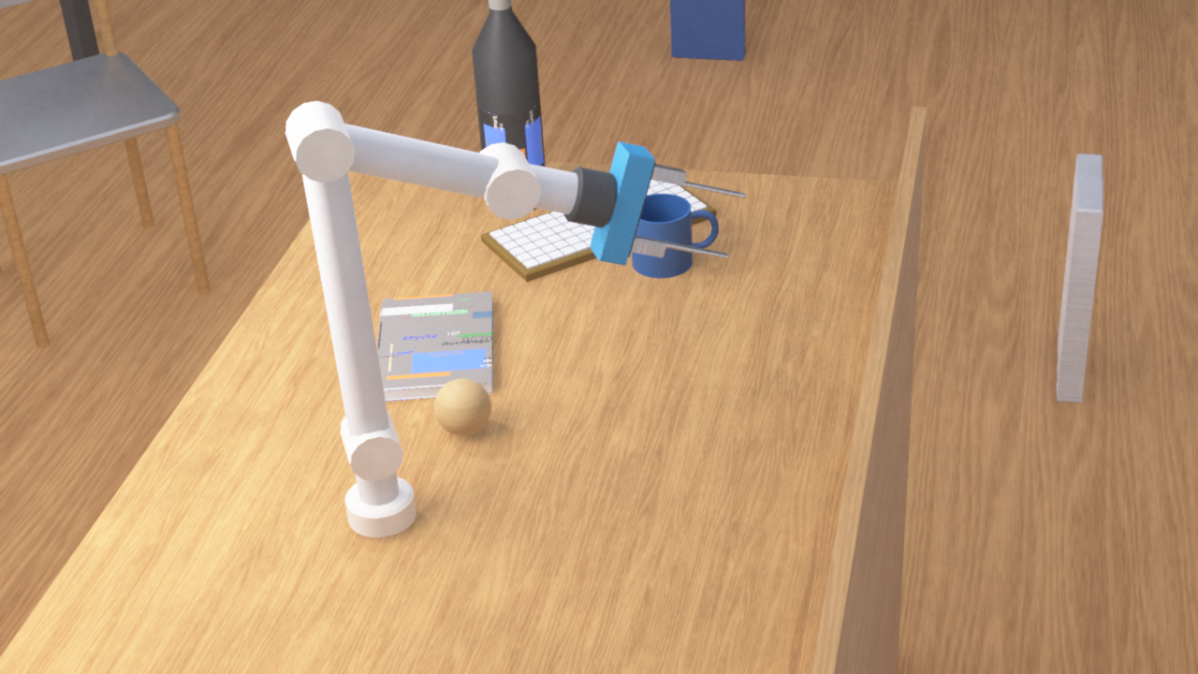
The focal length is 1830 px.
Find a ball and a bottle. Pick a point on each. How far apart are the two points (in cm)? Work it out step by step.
Ball: at (462, 406), depth ≈ 209.5 cm
Bottle: at (508, 84), depth ≈ 246.8 cm
Gap across the image ≈ 42.2 cm
Depth gap = 246.8 - 209.5 = 37.3 cm
Straight-line distance = sqrt(gap across the image^2 + depth gap^2) = sqrt(42.2^2 + 37.3^2) = 56.3 cm
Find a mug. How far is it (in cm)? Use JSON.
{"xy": [669, 227], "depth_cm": 236.9}
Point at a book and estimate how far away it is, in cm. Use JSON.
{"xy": [435, 344], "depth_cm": 227.5}
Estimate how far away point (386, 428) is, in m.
1.937
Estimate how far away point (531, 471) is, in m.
2.073
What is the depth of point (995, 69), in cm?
498.7
